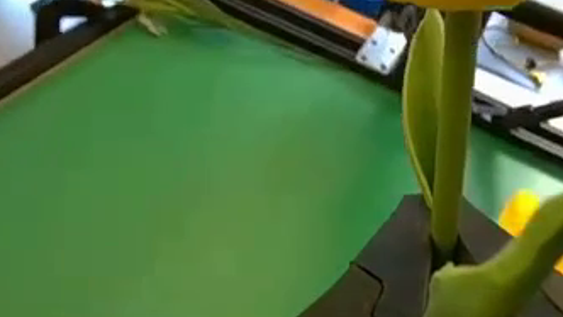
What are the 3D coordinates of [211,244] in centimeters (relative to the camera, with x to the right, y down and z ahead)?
(-5.9, 7.5, 50.3)

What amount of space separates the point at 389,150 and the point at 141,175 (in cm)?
28.7

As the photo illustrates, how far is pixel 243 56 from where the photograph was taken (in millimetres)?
720

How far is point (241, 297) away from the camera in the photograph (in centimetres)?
47.1

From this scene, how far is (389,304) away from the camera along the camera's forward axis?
63mm

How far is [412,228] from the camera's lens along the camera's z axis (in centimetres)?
8.6

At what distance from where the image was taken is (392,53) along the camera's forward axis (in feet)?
2.63

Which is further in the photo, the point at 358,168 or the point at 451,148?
the point at 358,168

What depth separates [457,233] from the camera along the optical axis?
0.275ft

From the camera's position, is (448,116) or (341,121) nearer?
(448,116)

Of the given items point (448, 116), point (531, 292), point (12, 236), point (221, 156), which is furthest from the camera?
point (221, 156)

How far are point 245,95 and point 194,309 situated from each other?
286 millimetres

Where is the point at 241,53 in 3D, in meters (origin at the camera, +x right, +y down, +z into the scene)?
(-0.049, -0.137, 0.725)

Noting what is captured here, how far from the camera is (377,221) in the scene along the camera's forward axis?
570 mm

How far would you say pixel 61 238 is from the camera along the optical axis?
47.4cm

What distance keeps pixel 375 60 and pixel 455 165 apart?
28.10 inches

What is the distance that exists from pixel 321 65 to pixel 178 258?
1.207ft

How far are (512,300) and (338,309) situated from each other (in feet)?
0.07

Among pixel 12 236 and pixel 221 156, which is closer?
pixel 12 236

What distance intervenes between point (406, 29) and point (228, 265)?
531mm

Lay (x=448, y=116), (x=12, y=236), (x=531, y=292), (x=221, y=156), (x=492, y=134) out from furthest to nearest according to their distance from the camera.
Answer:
(x=492, y=134), (x=221, y=156), (x=12, y=236), (x=448, y=116), (x=531, y=292)

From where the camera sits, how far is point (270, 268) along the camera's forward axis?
0.50 meters

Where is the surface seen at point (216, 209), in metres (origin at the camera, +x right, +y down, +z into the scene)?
(-0.058, 0.047, 0.532)
